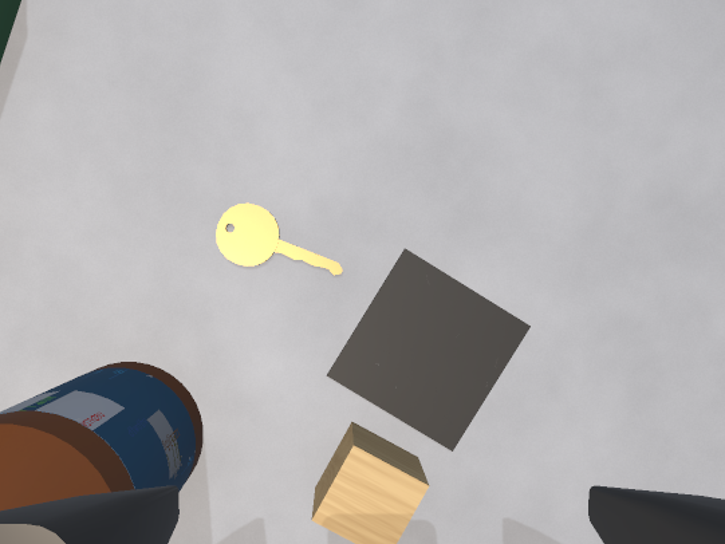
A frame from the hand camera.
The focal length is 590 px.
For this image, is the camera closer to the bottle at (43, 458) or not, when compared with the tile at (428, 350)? Yes.
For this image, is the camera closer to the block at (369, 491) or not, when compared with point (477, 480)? Yes.
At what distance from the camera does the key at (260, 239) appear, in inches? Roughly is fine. 10 inches.
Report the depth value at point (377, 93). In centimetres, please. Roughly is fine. 27 centimetres.
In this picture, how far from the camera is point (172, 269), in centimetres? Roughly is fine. 27 centimetres.
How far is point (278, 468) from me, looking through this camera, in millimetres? 270 millimetres.
